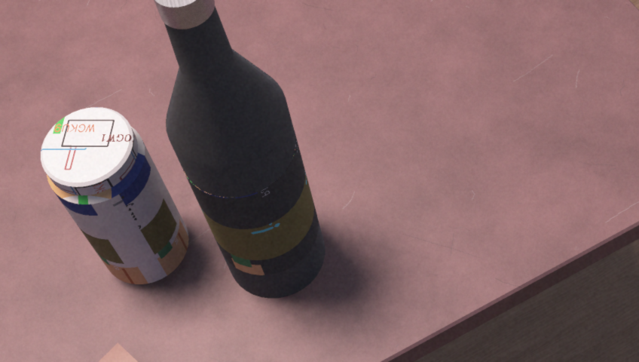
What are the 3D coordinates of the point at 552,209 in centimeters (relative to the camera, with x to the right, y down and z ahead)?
(17.8, 2.2, 74.8)

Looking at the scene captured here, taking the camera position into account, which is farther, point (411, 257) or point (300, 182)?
point (411, 257)

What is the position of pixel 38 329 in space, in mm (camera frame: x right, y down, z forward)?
(-216, 114, 751)

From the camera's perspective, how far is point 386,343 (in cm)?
70.8

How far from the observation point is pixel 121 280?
75.6 cm

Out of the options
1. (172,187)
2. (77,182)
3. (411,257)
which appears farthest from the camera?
(172,187)

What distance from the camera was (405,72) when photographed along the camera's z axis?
32.84 inches

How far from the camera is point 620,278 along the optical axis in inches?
53.74

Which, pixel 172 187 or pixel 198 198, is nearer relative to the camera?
pixel 198 198

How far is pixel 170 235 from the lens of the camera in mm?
728

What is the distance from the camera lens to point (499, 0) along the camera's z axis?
0.86m

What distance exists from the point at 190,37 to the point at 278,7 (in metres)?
0.38

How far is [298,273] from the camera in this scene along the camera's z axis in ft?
2.35

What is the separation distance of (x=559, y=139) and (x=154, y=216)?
0.32 metres

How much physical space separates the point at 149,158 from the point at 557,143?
1.060 feet

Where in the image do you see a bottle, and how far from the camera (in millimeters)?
(240, 155), 579 millimeters

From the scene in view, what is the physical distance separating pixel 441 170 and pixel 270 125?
23.4cm

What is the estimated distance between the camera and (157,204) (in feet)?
2.28
